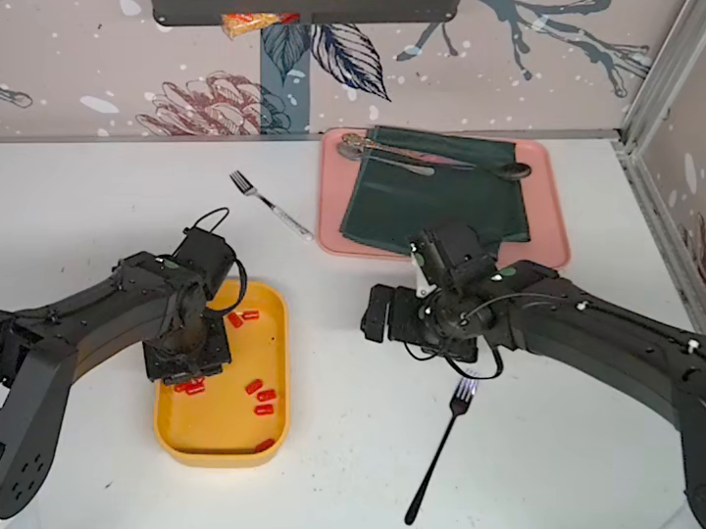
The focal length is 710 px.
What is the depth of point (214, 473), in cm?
87.8
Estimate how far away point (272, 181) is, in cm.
117.8
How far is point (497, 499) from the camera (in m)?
0.853
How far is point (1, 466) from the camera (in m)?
0.482
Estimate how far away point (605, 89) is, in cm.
122.8
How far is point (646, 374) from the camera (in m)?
0.523
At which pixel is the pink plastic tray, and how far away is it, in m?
(545, 248), 1.079 m
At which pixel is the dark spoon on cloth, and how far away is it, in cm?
(358, 145), 120.9 cm
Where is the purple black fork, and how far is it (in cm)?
(465, 392), 92.8 cm
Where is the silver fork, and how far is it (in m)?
(304, 231), 1.101 m
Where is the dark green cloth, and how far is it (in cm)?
(390, 204), 114.9 cm
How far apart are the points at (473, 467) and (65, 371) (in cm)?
58.4
